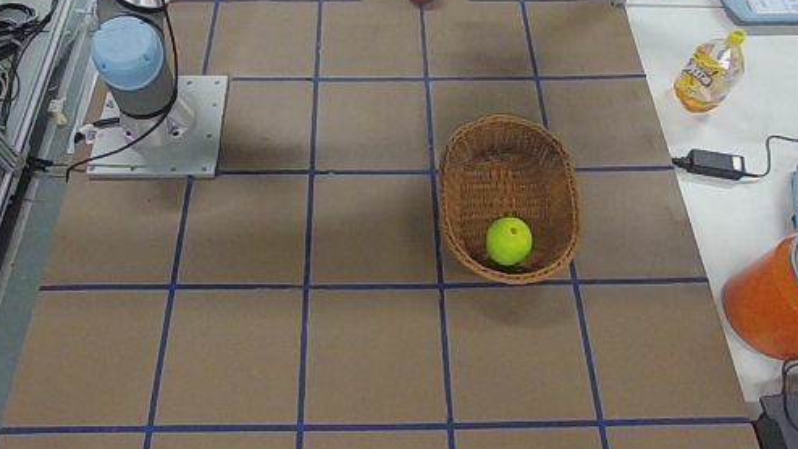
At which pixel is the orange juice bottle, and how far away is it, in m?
(711, 75), 1.263 m
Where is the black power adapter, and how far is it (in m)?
(711, 163), 1.256 m
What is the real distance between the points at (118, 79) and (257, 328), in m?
0.49
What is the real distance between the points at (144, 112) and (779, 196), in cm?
127.8
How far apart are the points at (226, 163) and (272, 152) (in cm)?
9.2
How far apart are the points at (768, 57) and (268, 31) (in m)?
1.19
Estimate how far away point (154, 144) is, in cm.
117.8
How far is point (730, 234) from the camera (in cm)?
119.2
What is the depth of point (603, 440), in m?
0.93
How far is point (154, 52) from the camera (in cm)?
103.5
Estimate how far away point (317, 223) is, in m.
1.12
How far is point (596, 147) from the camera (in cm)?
120.3
